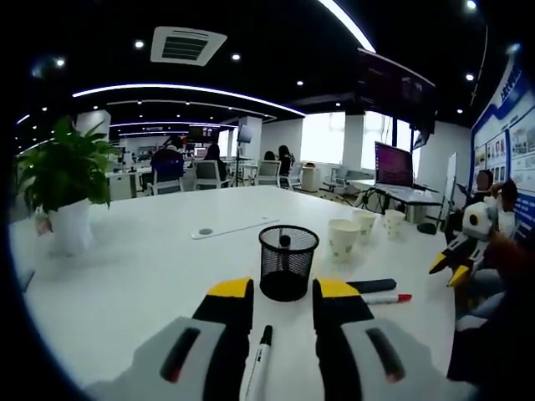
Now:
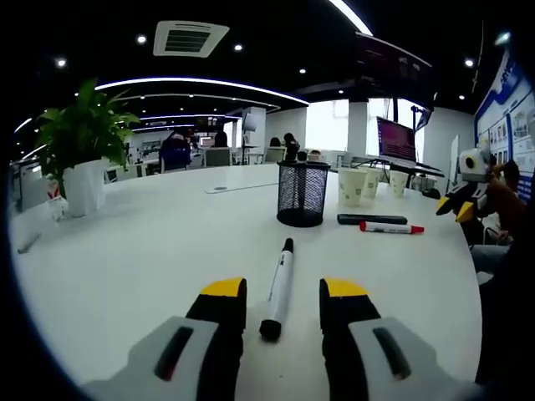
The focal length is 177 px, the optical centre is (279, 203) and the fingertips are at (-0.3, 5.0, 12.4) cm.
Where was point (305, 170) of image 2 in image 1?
[288, 254]
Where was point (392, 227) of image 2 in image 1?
[378, 299]
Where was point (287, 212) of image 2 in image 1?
[270, 278]
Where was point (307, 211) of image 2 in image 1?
[291, 278]
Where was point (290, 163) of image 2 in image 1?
[273, 248]
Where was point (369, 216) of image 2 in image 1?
[357, 283]
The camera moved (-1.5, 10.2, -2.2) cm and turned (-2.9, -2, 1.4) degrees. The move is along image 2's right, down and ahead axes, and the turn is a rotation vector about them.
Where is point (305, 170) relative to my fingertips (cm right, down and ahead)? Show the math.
Same point in image 1: (288, 254)
Lens distortion: small
Corrected for the turn = (288, 254) rotated by (2.9, 2, -1.4) degrees = (295, 244)
Disparity in y = 244 − 170 = 74 px
Pixels from centre = 244 − 203 = 41 px
Depth = (focal length × move down − pixels from centre × move ahead) ÷ disparity = (177 × 10.2 − 41 × (-2.2)) ÷ 74 = (1805.4 − (-90.2)) ÷ 74 = 1895.6 ÷ 74 = 25.6 cm
Right of the camera = (x − centre x) × depth ÷ focal length = (305 − 279) × 25.6 ÷ 177 = 3.8 cm
Down from the camera = (y − centre y) × depth ÷ focal length = (170 − 203) × 25.6 ÷ 177 = -4.8 cm
From the fingertips = (right, down, depth) − fingertips = (3.8, -4.8, 25.6) − (-0.3, 5.0, 12.4) = (4.1, -9.8, 13.2) cm
Is that point where the fingertips would close? no
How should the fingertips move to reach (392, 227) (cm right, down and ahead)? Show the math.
Same point in image 1: (378, 299)
Lens distortion: too large to triangulate
Estimated depth ≈ 25.2 cm
Right of the camera ≈ 19.0 cm
Down from the camera ≈ 4.1 cm
From the fingertips = (right, down, depth) − fingertips = (19.0, 4.1, 25.2) − (-0.3, 5.0, 12.4) = (19.3, -0.9, 12.8) cm
Is that point where the fingertips would close? no
